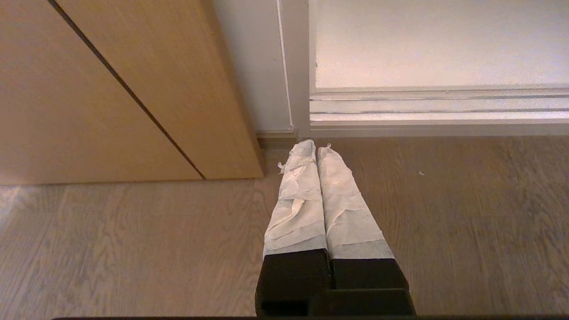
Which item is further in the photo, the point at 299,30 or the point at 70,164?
the point at 70,164

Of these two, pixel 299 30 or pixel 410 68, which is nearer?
pixel 299 30

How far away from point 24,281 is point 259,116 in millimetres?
718

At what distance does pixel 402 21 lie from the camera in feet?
2.889

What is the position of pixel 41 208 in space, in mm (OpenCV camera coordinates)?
(-682, 136, 812)

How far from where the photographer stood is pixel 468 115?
2.451ft

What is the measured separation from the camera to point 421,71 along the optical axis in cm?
80.3

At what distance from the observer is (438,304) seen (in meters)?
0.617

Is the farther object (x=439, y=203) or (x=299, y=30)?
(x=439, y=203)

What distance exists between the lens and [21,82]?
0.440 metres

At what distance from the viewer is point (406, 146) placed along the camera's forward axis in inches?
31.32

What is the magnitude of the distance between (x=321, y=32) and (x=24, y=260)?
1.022 meters

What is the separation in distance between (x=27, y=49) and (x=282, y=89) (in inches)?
16.70

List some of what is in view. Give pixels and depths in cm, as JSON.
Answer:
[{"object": "wood floor", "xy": [133, 251], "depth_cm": 73.7}]

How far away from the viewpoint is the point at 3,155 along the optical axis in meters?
0.656

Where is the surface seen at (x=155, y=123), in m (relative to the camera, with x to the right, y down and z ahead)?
(-0.238, -0.067, 0.541)

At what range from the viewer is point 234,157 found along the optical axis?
66.9cm

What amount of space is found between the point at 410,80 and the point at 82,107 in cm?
76.2
